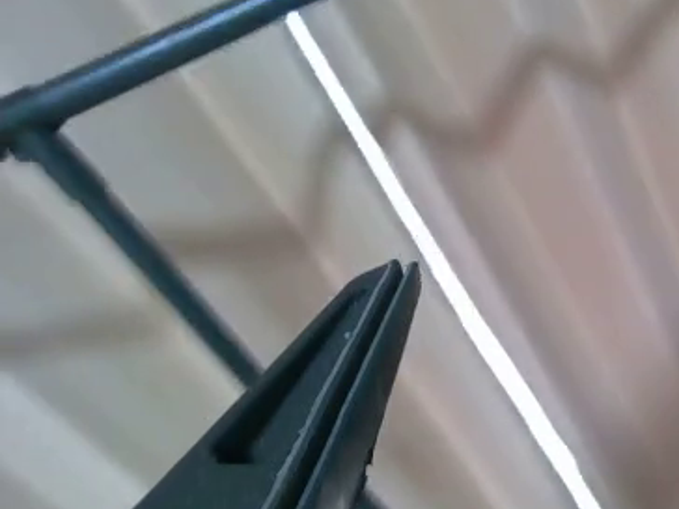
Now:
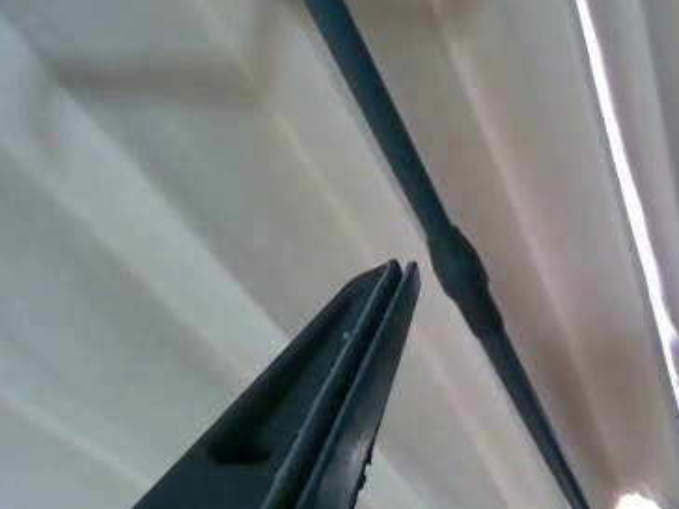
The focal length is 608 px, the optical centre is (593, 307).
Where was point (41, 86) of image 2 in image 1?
out of view
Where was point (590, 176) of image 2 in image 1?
[443, 336]
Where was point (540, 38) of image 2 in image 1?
[370, 235]
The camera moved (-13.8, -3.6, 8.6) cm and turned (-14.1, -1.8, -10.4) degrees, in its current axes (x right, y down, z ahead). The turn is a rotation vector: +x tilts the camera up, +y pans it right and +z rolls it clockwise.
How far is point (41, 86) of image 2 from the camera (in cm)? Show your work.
Same point in image 1: out of view, so can't triangulate
Estimated depth: about 43.1 cm
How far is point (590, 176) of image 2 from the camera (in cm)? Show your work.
Same point in image 1: (443, 336)
Lens distortion: small
With the camera's turn undone = (443, 336) rotated by (14.1, 1.8, 10.4) degrees = (471, 159)
Parallax in x = 471 - 590 = -119 px
Pixels from centre = 471 - 593 = -122 px
Depth = (focal length * move right - pixels from centre * move ahead) / parallax = (608 * (-13.8) - (-122) * 8.6) / (-119) = (-8390.4 - (-1049.2)) / (-119) = -7341.2 / (-119) = 61.7 cm
